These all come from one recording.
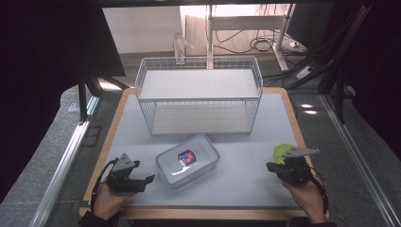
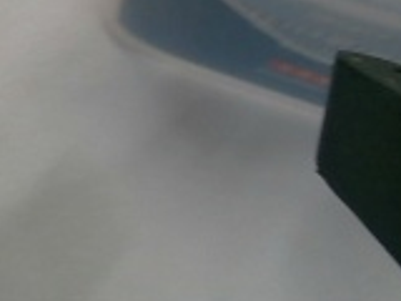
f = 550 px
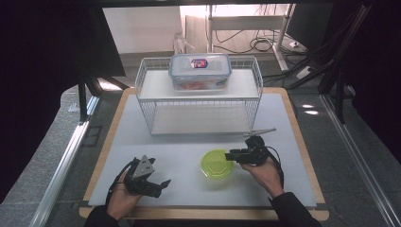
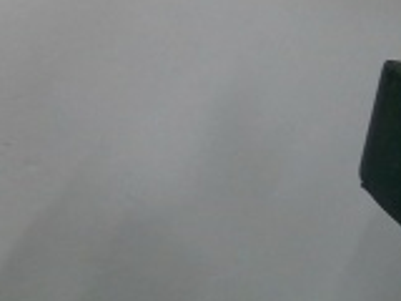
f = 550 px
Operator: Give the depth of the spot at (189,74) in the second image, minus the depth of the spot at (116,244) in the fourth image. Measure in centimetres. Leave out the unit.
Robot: 2.4
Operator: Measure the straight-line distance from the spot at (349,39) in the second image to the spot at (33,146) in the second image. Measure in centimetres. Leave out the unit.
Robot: 8.3
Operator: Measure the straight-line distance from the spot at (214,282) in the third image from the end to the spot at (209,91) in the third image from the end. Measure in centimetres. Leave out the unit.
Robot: 5.4
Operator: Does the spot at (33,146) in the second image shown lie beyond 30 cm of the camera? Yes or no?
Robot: no
